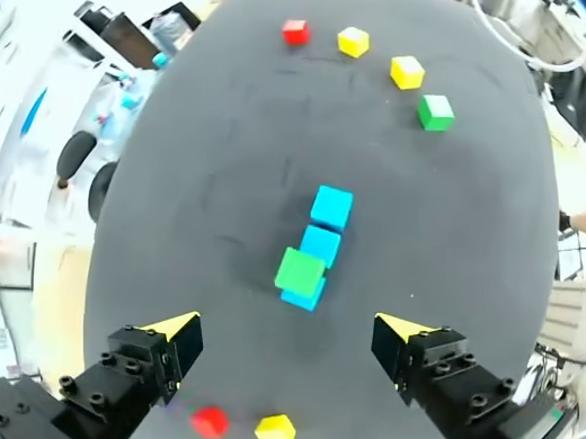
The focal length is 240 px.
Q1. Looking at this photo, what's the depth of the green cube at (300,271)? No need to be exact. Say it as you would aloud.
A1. Seventeen centimetres.

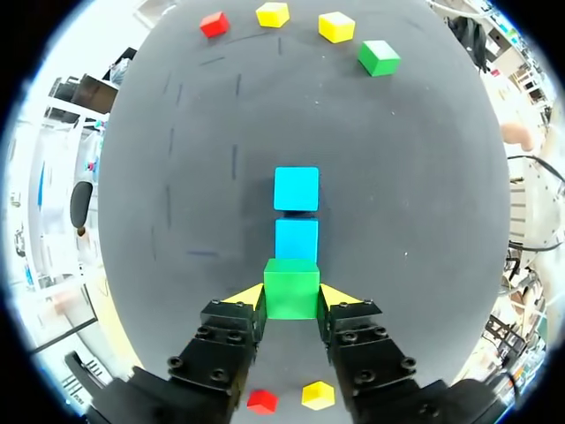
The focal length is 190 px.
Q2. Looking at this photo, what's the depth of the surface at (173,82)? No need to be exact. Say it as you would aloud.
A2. Seventeen centimetres.

